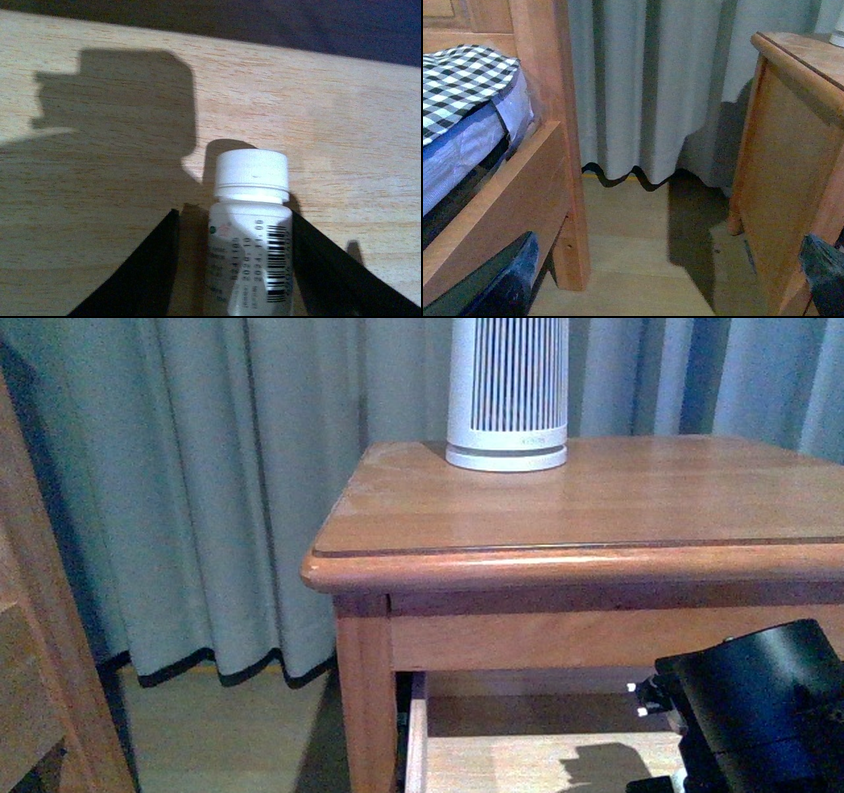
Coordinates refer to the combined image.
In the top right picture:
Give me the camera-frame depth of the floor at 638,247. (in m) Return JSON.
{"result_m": 0.805}
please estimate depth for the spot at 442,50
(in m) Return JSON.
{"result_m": 0.439}
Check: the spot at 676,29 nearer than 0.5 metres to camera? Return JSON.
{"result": false}
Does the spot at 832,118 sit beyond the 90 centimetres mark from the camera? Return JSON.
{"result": false}
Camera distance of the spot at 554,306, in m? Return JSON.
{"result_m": 0.655}
